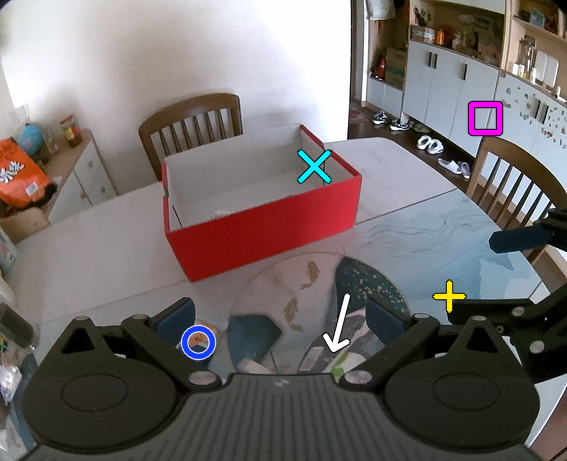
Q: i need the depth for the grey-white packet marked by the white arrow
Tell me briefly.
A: About 10.2 inches.
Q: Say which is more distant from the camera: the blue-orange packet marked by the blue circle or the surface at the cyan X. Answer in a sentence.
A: The surface at the cyan X is further away.
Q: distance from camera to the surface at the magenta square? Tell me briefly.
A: 56.8 inches or so.
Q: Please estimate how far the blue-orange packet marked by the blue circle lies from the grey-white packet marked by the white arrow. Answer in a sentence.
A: The distance is about 6.5 inches.
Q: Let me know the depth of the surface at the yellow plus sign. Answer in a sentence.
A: It's roughly 13.1 inches from the lens.
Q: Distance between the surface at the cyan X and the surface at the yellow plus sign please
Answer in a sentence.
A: That's roughly 13.4 inches.
